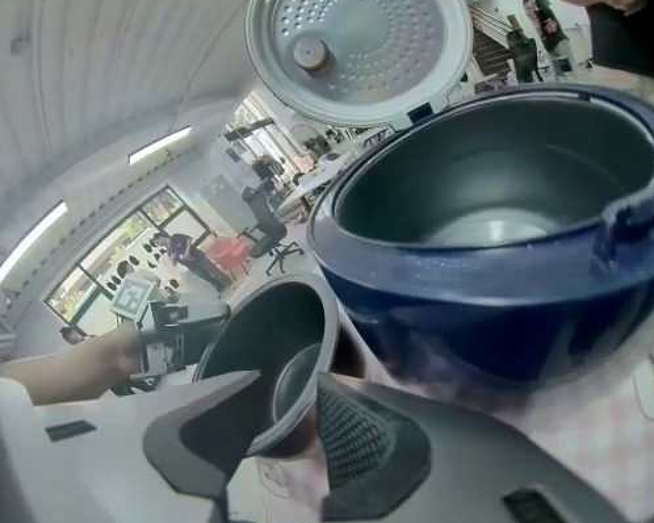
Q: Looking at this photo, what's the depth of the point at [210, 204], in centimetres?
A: 384.2
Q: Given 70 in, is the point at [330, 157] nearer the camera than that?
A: no
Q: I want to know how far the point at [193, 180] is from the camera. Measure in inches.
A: 141.8
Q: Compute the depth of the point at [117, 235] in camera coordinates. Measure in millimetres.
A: 2461
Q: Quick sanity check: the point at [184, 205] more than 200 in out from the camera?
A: no
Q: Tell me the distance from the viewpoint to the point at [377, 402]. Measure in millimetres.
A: 71
